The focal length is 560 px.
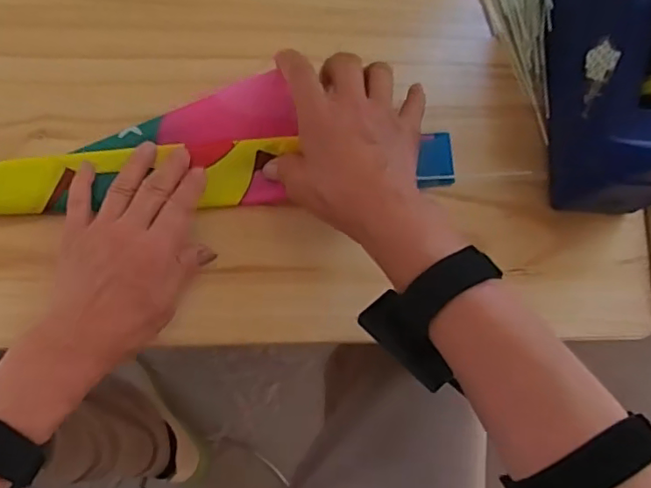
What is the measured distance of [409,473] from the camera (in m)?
0.443

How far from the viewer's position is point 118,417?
0.639 metres

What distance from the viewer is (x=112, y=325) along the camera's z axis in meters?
0.332

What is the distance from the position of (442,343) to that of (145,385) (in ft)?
1.871

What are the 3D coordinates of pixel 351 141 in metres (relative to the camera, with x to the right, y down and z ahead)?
(0.014, -0.065, 0.378)

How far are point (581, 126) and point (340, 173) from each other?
21.6 centimetres

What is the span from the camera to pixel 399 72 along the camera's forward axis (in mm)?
498

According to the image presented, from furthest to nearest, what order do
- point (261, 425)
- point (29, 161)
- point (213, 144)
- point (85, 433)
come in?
point (261, 425)
point (85, 433)
point (213, 144)
point (29, 161)

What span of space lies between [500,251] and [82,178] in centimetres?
33.6

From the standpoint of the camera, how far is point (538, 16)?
51.6cm

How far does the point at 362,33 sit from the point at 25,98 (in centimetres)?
28.1

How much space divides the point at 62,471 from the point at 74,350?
32.1 centimetres

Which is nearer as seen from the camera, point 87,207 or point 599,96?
point 87,207

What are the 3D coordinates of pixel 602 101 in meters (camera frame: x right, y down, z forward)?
(0.198, -0.102, 0.463)

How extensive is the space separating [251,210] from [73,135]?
15.4 centimetres

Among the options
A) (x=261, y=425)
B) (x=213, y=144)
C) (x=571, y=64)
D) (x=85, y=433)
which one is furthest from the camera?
(x=261, y=425)

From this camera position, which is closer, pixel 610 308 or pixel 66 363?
pixel 66 363

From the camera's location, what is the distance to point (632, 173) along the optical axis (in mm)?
436

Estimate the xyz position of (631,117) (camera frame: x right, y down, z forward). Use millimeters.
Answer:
(210, -86, 447)

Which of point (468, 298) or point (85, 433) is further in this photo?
point (85, 433)

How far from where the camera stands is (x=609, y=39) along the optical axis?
1.505 ft

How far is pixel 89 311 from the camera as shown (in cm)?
32.5

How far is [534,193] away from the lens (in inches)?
19.98
